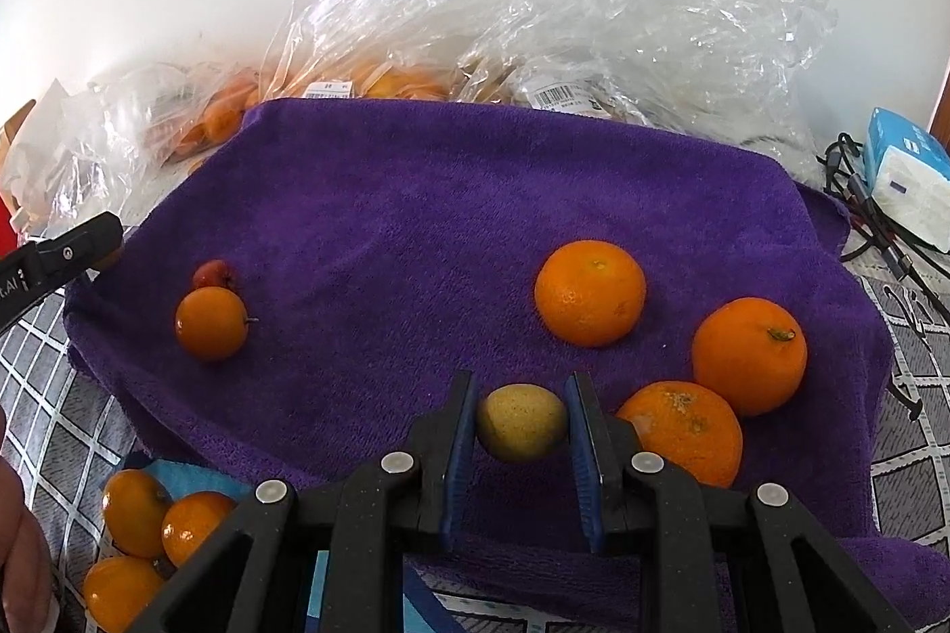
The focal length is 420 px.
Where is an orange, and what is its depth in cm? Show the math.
Position in the image: (590, 285)
Edges: (541, 268), (638, 317)
Span in the image = sqrt((638 - 541)**2 + (317 - 268)**2) = 109 px
Real span ~ 3.8 cm
Depth = focal length * real span / span in the image = 420 * 3.8 / 109 = 14.6 cm
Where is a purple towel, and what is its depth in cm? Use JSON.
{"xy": [387, 236], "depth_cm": 19.3}
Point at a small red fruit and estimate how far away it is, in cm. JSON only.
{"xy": [214, 273], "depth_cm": 15.0}
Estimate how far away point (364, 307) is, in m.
0.164
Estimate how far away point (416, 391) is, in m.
0.139
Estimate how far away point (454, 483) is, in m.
0.073
